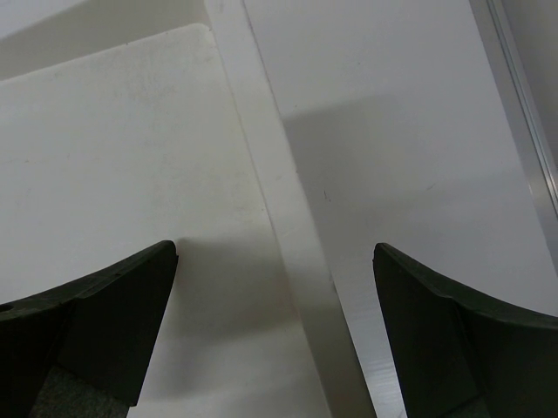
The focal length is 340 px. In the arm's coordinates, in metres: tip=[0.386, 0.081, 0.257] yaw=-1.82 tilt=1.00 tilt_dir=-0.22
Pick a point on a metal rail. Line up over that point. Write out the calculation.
Metal rail: pixel (523, 113)
Spot straight below the gripper: (274, 250)
Error right in the picture ≈ 0.292 m
Error up in the picture ≈ 0.173 m
Picture right, in the arm's axes = (cos(yaw), sin(yaw)) = (cos(-1.82), sin(-1.82)) = (-0.247, -0.969)
Picture up, in the arm's axes = (-sin(yaw), cos(yaw)) = (0.969, -0.247)
Move = error right × picture right + error up × picture up = 0.292 × (-0.247, -0.969) + 0.173 × (0.969, -0.247) = (0.096, -0.326) m
Goal = tip + move = (0.386, 0.081) + (0.096, -0.326) = (0.482, -0.245) m
Length of the move = √(0.096² + (-0.326)²) = 0.340 m
Lined up before moving (within 0.02 m)? 0.340 ≥ 0.02, so no
